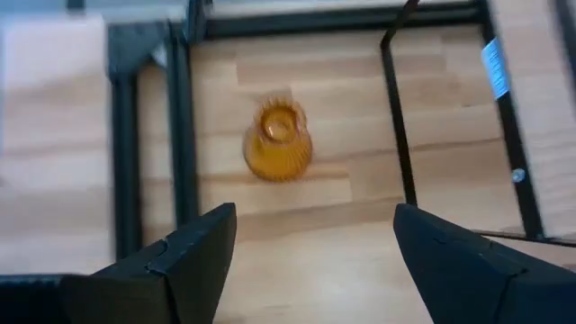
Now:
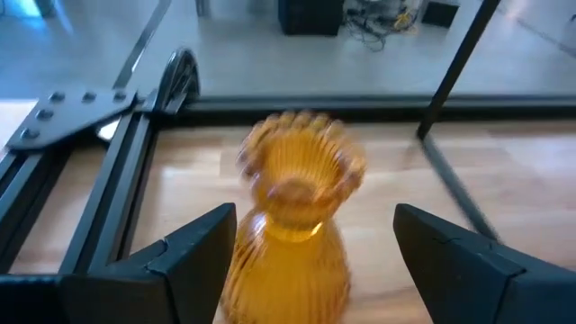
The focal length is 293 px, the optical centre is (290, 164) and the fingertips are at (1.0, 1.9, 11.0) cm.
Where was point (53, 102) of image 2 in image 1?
[117, 36]
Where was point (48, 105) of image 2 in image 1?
[115, 40]
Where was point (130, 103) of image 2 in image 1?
[169, 32]
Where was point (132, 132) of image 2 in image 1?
[176, 56]
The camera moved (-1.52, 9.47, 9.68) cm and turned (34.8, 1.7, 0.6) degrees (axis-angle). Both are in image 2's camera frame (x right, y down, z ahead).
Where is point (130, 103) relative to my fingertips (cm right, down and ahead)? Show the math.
Same point in image 1: (169, 32)
Lens distortion: small
With the camera's turn undone = (169, 32) rotated by (-34.8, -1.7, -0.6) degrees = (167, 219)
Shift in y = 219 − 103 = 116 px
Pixels from centre = 219 − 164 = 55 px
Depth = (focal length × move down − pixels from centre × move ahead) ÷ shift = (293 × 9.47 − 55 × 9.68) ÷ 116 = (2774.71 − 532.4) ÷ 116 = 2242.31 ÷ 116 = 19.3 cm
Right of the camera = (x − centre x) × depth ÷ focal length = (130 − 290) × 19.3 ÷ 293 = -10.5 cm
Down from the camera = (y − centre y) × depth ÷ focal length = (103 − 164) × 19.3 ÷ 293 = -4.0 cm
Offset = (right, down, depth) − fingertips = (-10.5, -4.0, 19.3) − (1.0, 1.9, 11.0) = (-11.5, -5.9, 8.3) cm
Would closing now pinch that exact spot? no
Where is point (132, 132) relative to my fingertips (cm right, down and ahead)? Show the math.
Same point in image 1: (176, 56)
Lens distortion: small
With the camera's turn undone = (176, 56) rotated by (-34.8, -1.7, -0.6) degrees = (169, 241)
Shift in y = 241 − 132 = 109 px
Pixels from centre = 241 − 164 = 77 px
Depth = (focal length × move down − pixels from centre × move ahead) ÷ shift = (293 × 9.47 − 77 × 9.68) ÷ 109 = (2774.71 − 745.36) ÷ 109 = 2029.35 ÷ 109 = 18.6 cm
Right of the camera = (x − centre x) × depth ÷ focal length = (132 − 290) × 18.6 ÷ 293 = -10.0 cm
Down from the camera = (y − centre y) × depth ÷ focal length = (132 − 164) × 18.6 ÷ 293 = -2.0 cm
Offset = (right, down, depth) − fingertips = (-10.0, -2.0, 18.6) − (1.0, 1.9, 11.0) = (-11.0, -3.9, 7.6) cm
Would closing now pinch that exact spot? no
